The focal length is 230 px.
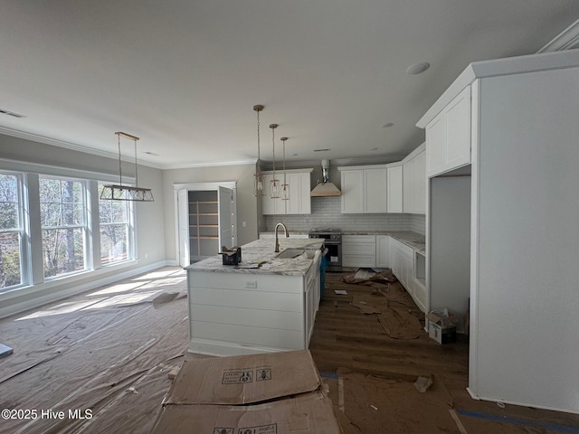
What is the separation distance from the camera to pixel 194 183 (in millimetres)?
5926

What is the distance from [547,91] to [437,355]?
92.5 inches

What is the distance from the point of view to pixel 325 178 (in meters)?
5.71

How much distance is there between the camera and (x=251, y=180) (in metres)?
5.77

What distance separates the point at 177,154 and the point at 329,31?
4245 mm

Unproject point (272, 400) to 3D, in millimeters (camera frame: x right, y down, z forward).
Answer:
(-54, 598, 759)

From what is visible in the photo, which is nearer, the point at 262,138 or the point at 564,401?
the point at 564,401

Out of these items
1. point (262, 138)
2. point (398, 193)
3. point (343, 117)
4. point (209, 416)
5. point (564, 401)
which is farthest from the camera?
point (398, 193)

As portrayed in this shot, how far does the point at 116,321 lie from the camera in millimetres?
3104

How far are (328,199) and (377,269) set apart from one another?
6.65 ft

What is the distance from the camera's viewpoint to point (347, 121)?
332cm

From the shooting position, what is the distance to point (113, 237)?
5.03 m

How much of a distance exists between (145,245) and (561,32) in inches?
278

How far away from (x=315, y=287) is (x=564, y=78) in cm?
276

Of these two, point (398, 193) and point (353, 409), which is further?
point (398, 193)

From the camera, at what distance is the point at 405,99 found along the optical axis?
2656 millimetres

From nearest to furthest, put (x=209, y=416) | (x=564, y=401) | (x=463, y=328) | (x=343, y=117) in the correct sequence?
1. (x=209, y=416)
2. (x=564, y=401)
3. (x=463, y=328)
4. (x=343, y=117)

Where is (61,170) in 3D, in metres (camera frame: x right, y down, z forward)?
(-3.85, -0.79, 3.94)

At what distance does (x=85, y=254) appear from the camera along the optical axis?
4.45 meters

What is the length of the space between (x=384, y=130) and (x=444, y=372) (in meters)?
3.24

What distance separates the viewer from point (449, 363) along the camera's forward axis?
218 cm

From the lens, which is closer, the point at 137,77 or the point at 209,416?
the point at 209,416

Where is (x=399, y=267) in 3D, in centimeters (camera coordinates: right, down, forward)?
(207, 95, 441)
